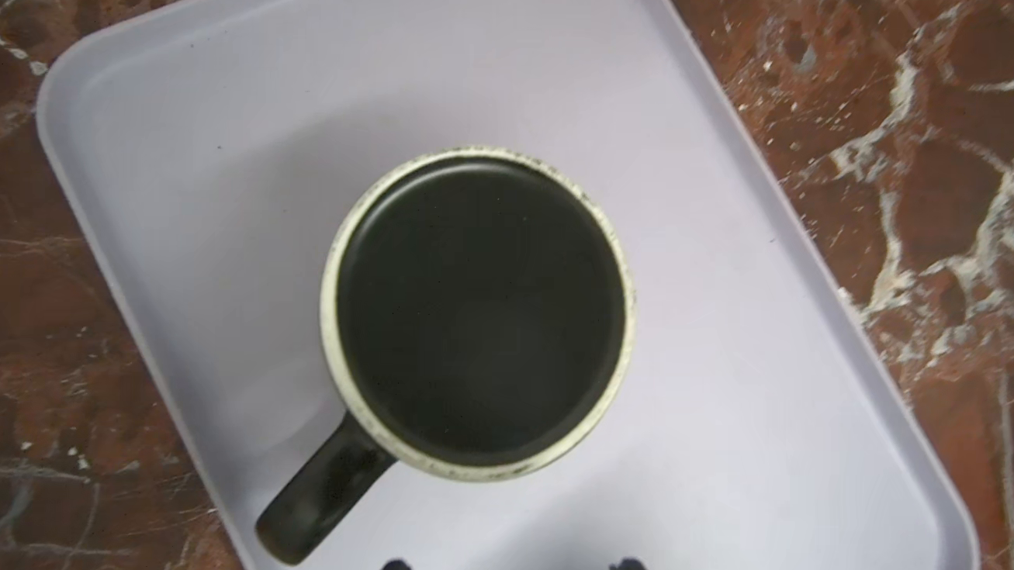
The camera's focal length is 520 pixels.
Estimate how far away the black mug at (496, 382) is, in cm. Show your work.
Actual size ≈ 7.1 cm
Endpoints: (321, 337), (603, 411)
Size in pixels = √((603 - 321)² + (411 - 337)²) = 292 px
Depth = focal length × actual size / size in pixels = 520 × 7.1 / 292 = 12.6 cm
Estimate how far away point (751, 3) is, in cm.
28.6
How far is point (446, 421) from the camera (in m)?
0.127
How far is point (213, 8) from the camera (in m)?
0.222
